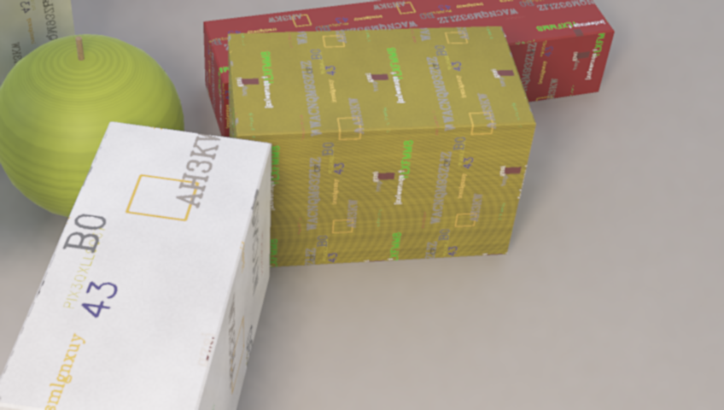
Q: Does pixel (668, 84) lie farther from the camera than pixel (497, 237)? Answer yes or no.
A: Yes
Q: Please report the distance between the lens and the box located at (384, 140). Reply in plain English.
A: 17.9 inches, roughly.
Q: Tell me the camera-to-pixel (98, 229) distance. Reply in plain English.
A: About 15.9 inches.
